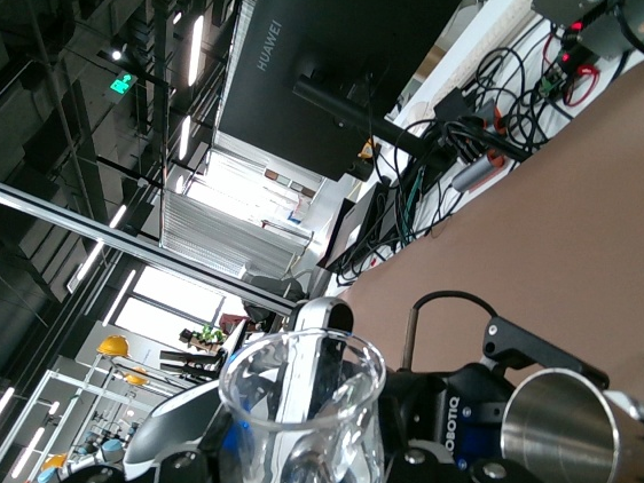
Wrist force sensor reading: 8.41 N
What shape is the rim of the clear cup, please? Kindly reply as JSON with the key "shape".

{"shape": "round"}

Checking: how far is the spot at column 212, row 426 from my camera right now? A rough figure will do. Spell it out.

one hundred thirty-six millimetres

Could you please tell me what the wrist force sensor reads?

8.41 N

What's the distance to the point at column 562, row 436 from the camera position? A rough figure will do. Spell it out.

one hundred seventy-six millimetres

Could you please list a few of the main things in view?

Clear cup, gripper, metal cylinder, monitor, cables, ceiling lights

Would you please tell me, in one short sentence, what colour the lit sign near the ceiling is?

The lit sign is green.

